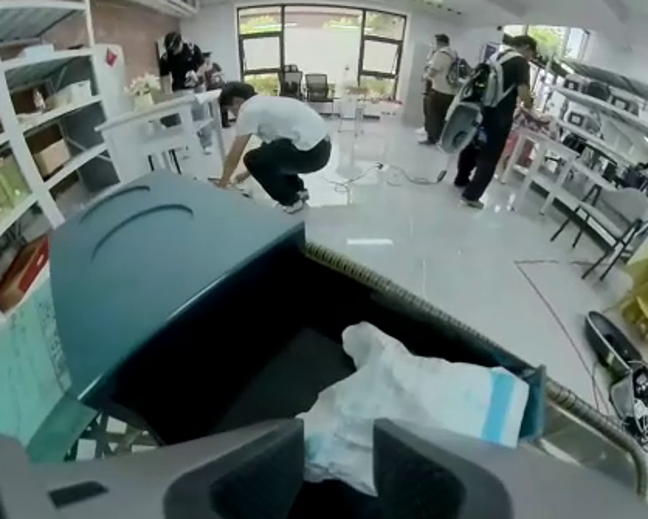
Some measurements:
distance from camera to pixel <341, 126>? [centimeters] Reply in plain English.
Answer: Relative to the camera, pixel <341, 126> sits at a depth of 413.1 cm.
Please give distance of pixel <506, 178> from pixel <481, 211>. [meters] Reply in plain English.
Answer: The direct distance between pixel <506, 178> and pixel <481, 211> works out to 1.335 m.
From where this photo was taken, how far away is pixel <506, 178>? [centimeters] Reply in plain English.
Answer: The distance from the camera to pixel <506, 178> is 248.7 cm.
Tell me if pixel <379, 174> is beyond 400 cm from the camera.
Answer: No
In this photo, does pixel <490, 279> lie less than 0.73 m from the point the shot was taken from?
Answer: No
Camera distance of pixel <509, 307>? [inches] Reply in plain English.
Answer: Pixel <509, 307> appears at a camera distance of 39.0 in.
